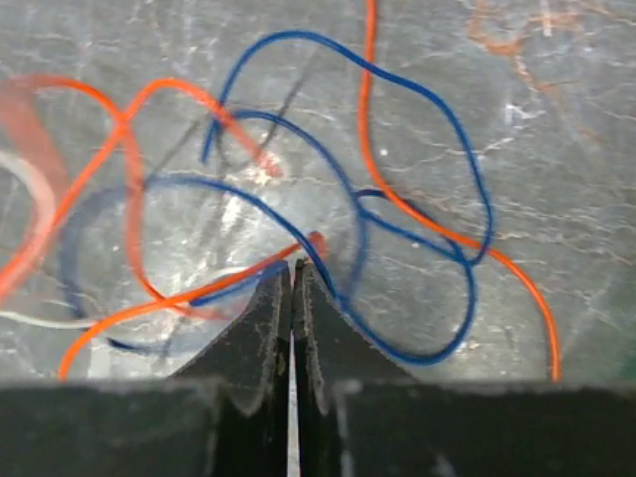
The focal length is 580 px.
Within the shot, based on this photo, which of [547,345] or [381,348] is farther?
[547,345]

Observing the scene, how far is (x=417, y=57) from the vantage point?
6.62 inches

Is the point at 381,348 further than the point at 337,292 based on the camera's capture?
No

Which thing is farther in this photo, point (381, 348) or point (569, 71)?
point (569, 71)

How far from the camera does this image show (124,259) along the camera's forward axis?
186mm

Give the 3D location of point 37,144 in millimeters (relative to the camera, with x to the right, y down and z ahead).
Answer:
(-94, -32, 188)

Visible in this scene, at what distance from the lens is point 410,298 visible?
17.3cm

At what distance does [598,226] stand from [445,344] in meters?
0.055

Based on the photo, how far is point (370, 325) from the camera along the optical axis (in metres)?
0.176

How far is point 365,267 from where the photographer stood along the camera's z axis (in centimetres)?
17.5

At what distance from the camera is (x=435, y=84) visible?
168mm

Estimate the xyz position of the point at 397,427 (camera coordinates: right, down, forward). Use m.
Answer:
(0.005, 0.013, 0.040)

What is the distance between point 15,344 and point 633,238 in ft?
0.650

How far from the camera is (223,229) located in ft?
0.592

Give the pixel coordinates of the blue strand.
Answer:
(461,134)

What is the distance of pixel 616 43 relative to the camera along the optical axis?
0.160 metres

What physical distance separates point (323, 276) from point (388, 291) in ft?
0.065

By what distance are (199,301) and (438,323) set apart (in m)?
0.074
